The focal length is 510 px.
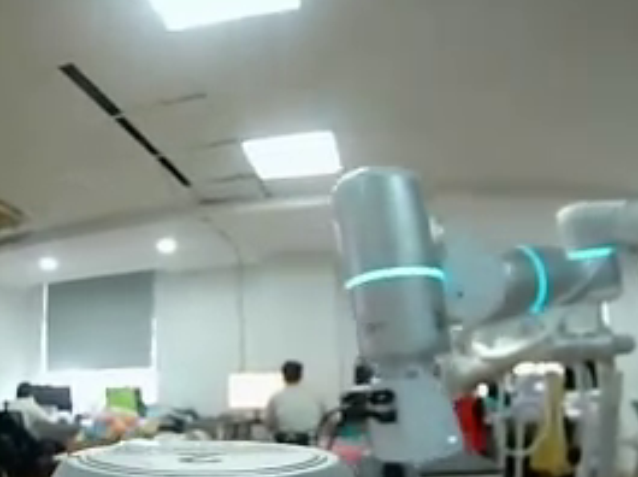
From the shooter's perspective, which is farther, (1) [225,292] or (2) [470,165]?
(1) [225,292]

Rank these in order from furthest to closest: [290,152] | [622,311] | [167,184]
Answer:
[622,311], [167,184], [290,152]

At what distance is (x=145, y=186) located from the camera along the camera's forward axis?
3878 millimetres

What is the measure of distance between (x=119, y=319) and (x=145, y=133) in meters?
2.854

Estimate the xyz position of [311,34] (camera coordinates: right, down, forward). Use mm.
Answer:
(7, -1005, 2370)

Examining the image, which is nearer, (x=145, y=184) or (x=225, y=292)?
(x=145, y=184)

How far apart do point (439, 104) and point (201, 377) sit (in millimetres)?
3601

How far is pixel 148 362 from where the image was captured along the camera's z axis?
199.30 inches

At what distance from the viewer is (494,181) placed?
4086mm

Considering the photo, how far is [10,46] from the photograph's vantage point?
2011 mm

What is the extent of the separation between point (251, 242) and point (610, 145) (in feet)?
11.225

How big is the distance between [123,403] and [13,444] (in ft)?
9.608

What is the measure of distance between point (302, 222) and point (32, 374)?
11.719 ft

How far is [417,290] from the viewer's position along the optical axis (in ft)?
1.532

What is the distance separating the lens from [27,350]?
5305 millimetres

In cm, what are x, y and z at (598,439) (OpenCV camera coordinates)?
(135.8, 81.5, 201.3)

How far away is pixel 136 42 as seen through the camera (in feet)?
7.317

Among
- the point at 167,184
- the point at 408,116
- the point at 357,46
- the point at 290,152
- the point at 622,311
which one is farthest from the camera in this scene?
the point at 622,311

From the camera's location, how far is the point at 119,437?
206.8 cm

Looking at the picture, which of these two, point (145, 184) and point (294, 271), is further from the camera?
point (294, 271)

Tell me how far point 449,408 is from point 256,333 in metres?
4.836

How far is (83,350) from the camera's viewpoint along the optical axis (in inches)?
201.00

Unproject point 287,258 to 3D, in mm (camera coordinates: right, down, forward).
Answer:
(-329, 218, 5393)
